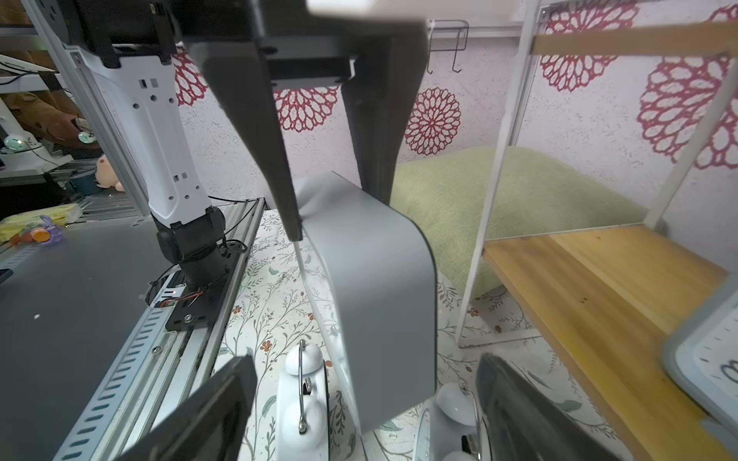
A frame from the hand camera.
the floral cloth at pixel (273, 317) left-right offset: left by 15.0 cm
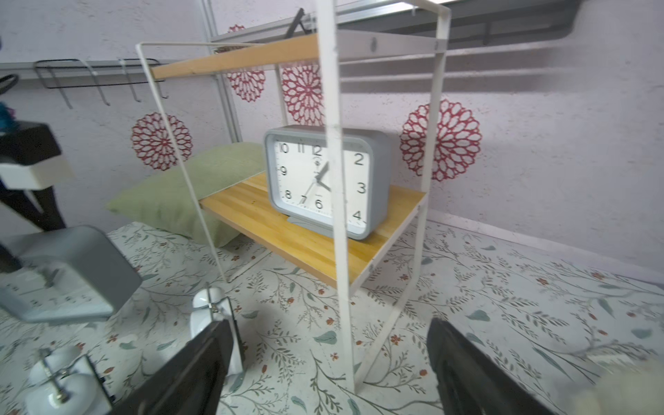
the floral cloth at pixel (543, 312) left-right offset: right by 31.2 cm
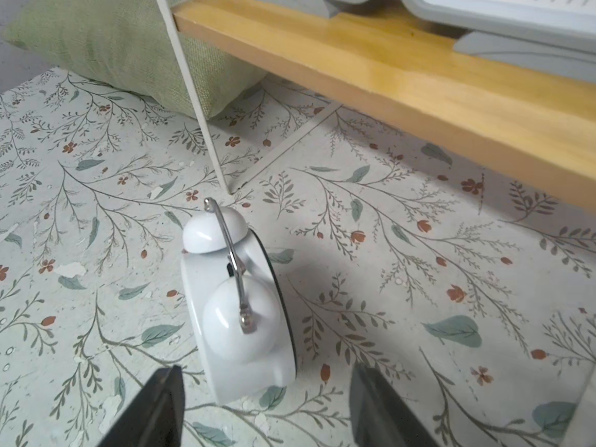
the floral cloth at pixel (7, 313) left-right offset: left by 21.8 cm
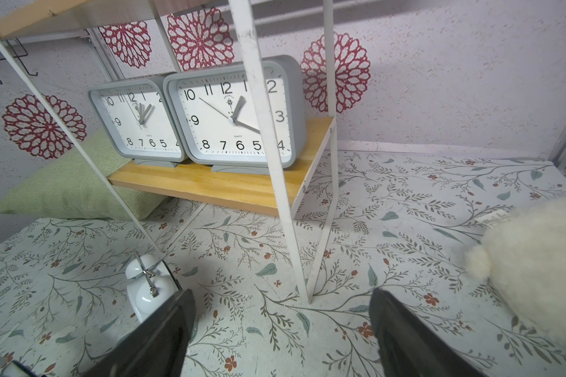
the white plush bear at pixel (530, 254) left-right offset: right by 24.3 cm
